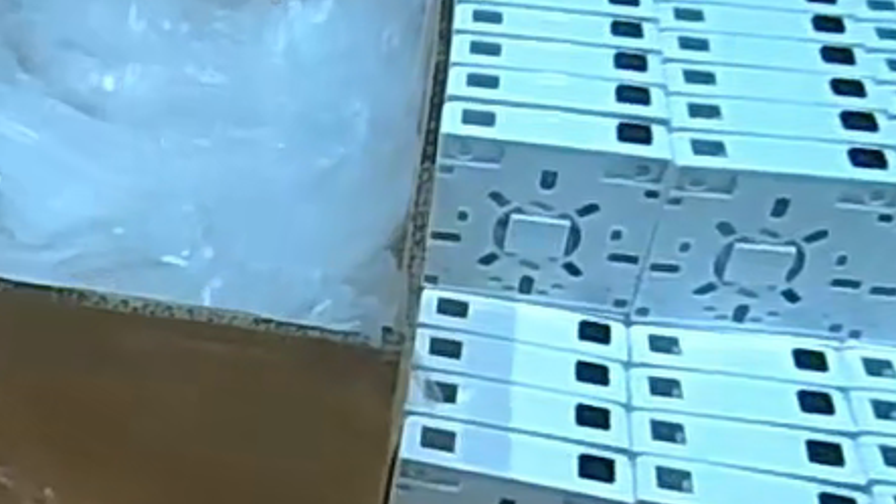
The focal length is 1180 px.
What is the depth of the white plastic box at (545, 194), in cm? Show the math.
Endpoints: (431, 186), (659, 224)
Physical size ≈ 9.2 cm
Size in the image = √((659 - 431)² + (224 - 186)²) = 231 px
Depth = focal length × physical size / size in the image = 1180 × 9.2 / 231 = 47.0 cm
